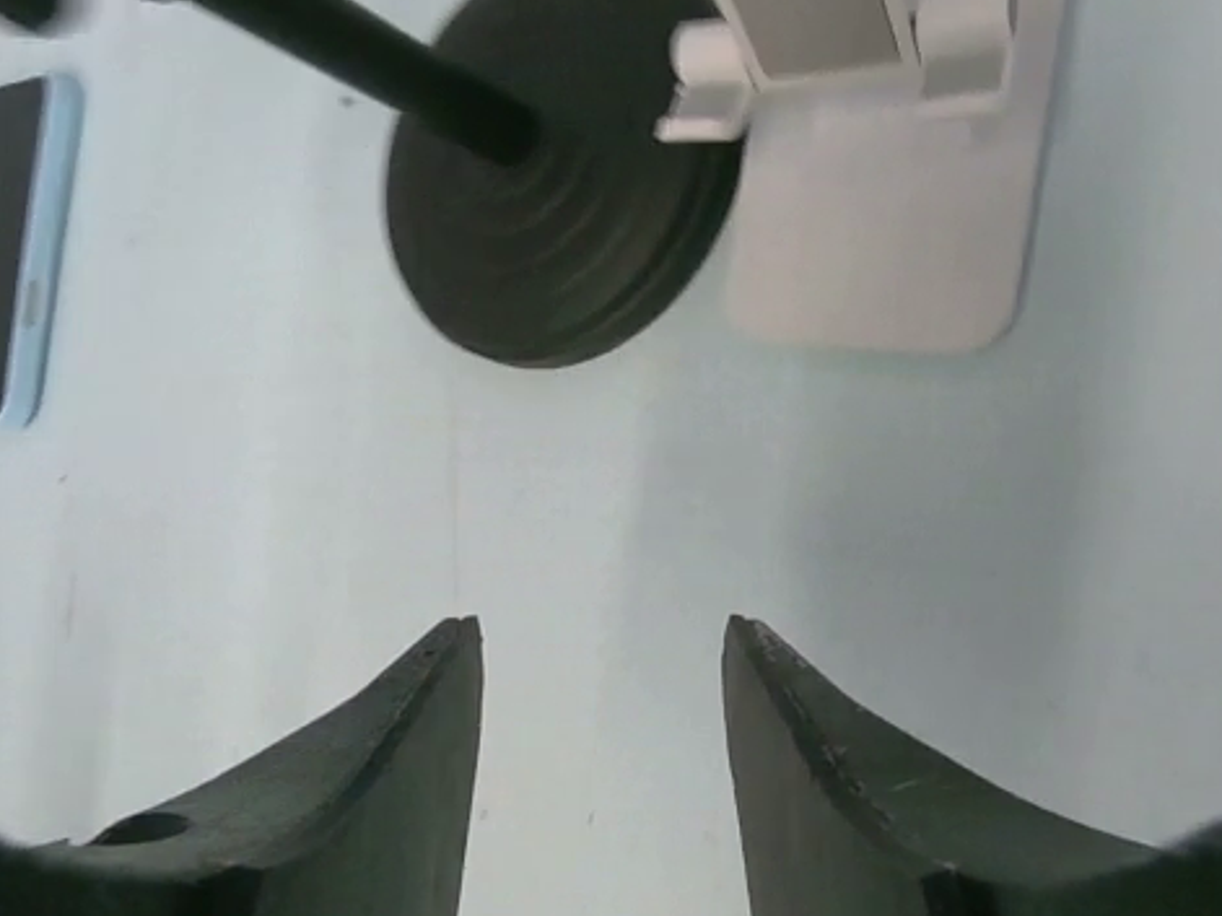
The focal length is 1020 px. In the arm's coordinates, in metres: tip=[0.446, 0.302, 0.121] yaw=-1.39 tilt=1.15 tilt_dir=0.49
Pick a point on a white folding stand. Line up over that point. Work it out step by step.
White folding stand: pixel (883, 50)
Going straight down, the gripper lands at: (841, 657)
Error right in the picture: about 0.031 m
Error up in the picture: about 0.112 m
Picture right, in the arm's axes = (cos(yaw), sin(yaw)) = (cos(-1.39), sin(-1.39)) = (0.180, -0.984)
Picture up, in the arm's axes = (-sin(yaw), cos(yaw)) = (0.984, 0.180)
Move = error right * picture right + error up * picture up = 0.031 * (0.180, -0.984) + 0.112 * (0.984, 0.180) = (0.116, -0.010) m
Goal = tip + move = (0.446, 0.302) + (0.116, -0.010) = (0.562, 0.292) m
Distance to move = sqrt(0.116^2 + (-0.010)^2) = 0.116 m
Lined up already (within 0.02 m)? 0.116 >= 0.02, so no
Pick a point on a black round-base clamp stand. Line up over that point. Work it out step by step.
Black round-base clamp stand: pixel (553, 227)
Going straight down, the gripper lands at: (841, 657)
Error right in the picture: about -0.061 m
Error up in the picture: about 0.109 m
Picture right, in the arm's axes = (cos(yaw), sin(yaw)) = (cos(-1.39), sin(-1.39)) = (0.180, -0.984)
Picture up, in the arm's axes = (-sin(yaw), cos(yaw)) = (0.984, 0.180)
Move = error right * picture right + error up * picture up = -0.061 * (0.180, -0.984) + 0.109 * (0.984, 0.180) = (0.096, 0.080) m
Goal = tip + move = (0.446, 0.302) + (0.096, 0.080) = (0.542, 0.382) m
Distance to move = sqrt(0.096^2 + 0.080^2) = 0.125 m
Lined up already (within 0.02 m)? 0.125 >= 0.02, so no
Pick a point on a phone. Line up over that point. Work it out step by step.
Phone: pixel (22, 128)
Going straight down, the gripper lands at: (841, 657)
Error right in the picture: about -0.340 m
Error up in the picture: about 0.230 m
Picture right, in the arm's axes = (cos(yaw), sin(yaw)) = (cos(-1.39), sin(-1.39)) = (0.180, -0.984)
Picture up, in the arm's axes = (-sin(yaw), cos(yaw)) = (0.984, 0.180)
Move = error right * picture right + error up * picture up = -0.340 * (0.180, -0.984) + 0.230 * (0.984, 0.180) = (0.165, 0.376) m
Goal = tip + move = (0.446, 0.302) + (0.165, 0.376) = (0.611, 0.678) m
Distance to move = sqrt(0.165^2 + 0.376^2) = 0.411 m
Lined up already (within 0.02 m)? 0.411 >= 0.02, so no
